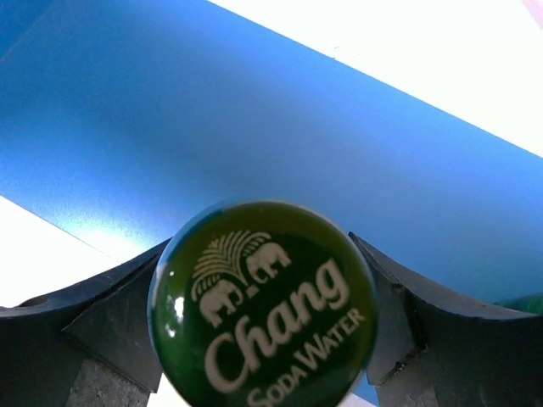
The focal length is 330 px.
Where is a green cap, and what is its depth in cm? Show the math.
Position in the image: (263, 304)
Edges: (148, 303), (376, 303)
Size in the image = 376 − 148 = 228 px
Real size ≈ 5.8 cm
Distance from the camera = focal length × real size / size in the image = 330 × 5.8 / 228 = 8.4 cm
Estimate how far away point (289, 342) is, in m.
0.076
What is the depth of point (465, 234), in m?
0.213
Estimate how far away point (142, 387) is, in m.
0.098
